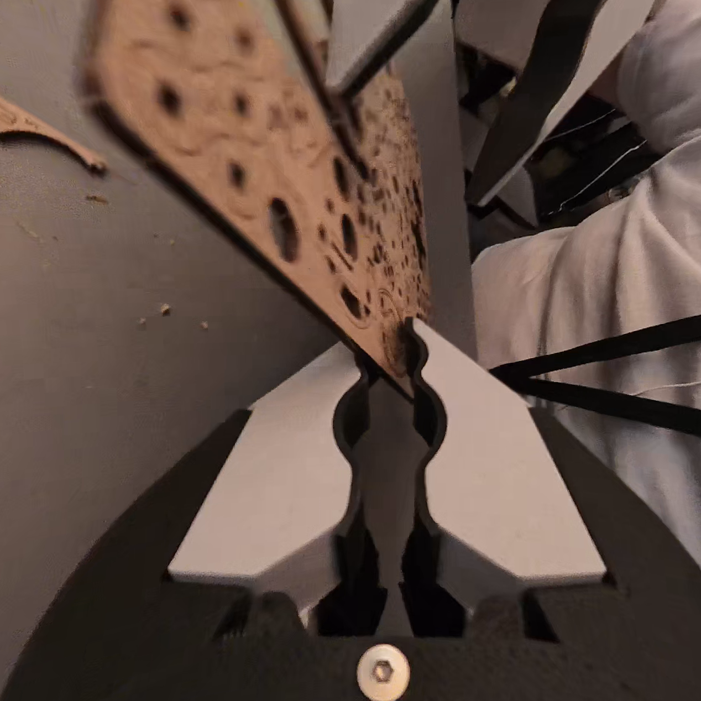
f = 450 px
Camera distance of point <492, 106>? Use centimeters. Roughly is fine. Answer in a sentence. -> In camera coordinates, point <492, 106> has a depth of 77 centimeters.
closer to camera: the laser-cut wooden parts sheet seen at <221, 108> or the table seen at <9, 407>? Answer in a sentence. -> Between the laser-cut wooden parts sheet seen at <221, 108> and the table seen at <9, 407>, the one closer to the camera is the laser-cut wooden parts sheet.
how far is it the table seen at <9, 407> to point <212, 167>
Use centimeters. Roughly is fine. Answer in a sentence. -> From the table seen at <9, 407> to point <212, 167> it is 9 centimeters.
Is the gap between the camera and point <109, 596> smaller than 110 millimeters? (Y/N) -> Y
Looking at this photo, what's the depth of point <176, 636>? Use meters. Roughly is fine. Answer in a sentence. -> Point <176, 636> appears at a camera distance of 0.06 meters.
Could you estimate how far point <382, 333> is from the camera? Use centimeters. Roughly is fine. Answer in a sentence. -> Looking through the camera, point <382, 333> is about 12 centimeters away.
